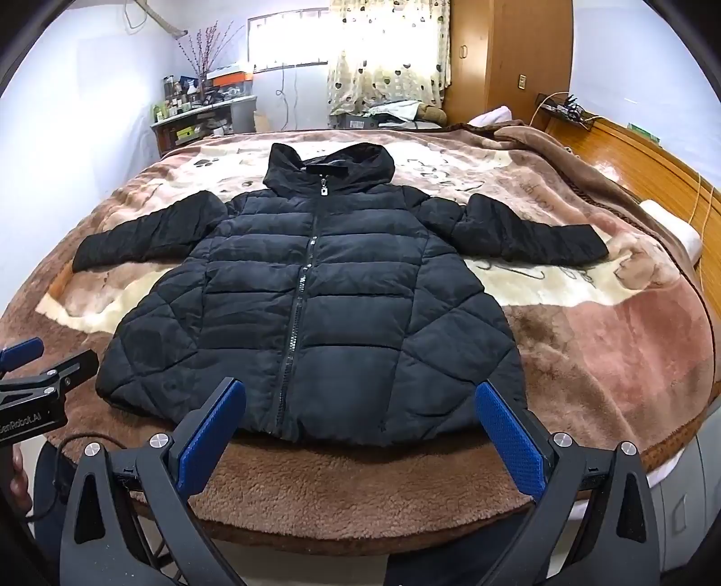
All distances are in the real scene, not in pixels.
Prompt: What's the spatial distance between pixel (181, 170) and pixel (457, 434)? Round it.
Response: 1.15 m

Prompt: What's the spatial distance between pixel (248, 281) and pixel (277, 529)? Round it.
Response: 0.30 m

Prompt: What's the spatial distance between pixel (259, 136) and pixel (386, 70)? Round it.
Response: 1.17 m

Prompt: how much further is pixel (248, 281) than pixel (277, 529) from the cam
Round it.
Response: 0.18 m

